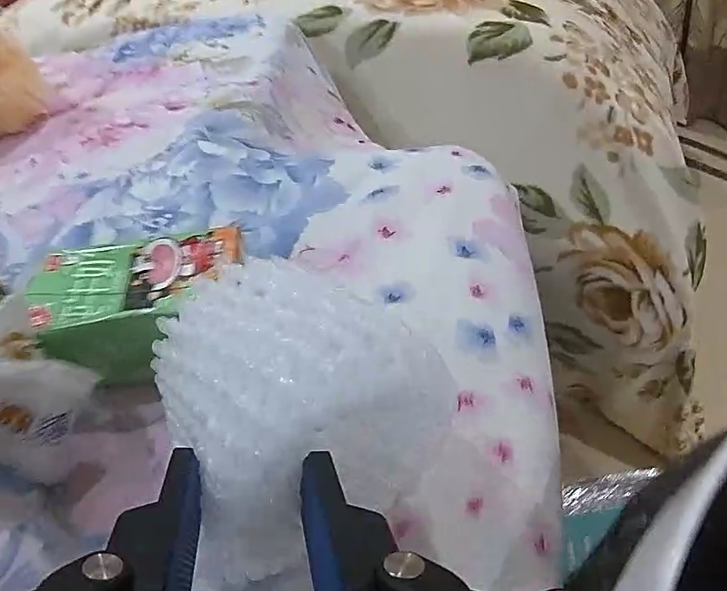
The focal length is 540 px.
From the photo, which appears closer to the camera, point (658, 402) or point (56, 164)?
point (56, 164)

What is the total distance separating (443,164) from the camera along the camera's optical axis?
0.881ft

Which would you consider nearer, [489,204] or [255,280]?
[255,280]

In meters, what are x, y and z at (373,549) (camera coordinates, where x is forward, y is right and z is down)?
(0.082, 0.003, 0.042)

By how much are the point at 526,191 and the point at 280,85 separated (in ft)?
0.798

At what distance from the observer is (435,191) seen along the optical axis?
0.252 m

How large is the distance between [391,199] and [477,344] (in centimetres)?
9.1

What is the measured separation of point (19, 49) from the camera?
35.9 centimetres

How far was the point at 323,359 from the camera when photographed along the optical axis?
11.4 cm

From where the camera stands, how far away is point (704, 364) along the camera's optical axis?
575mm

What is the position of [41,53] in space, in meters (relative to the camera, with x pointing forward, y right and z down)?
(0.661, -0.477, -0.393)

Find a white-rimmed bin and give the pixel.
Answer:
(695,512)

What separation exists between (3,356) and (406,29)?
472 mm

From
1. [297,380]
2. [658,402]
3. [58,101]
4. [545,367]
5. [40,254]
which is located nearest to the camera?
[297,380]

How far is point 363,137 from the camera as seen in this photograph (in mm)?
430

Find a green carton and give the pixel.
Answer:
(104, 295)

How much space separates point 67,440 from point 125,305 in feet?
0.171

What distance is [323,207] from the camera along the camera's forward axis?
24.7 cm

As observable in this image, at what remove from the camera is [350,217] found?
240mm
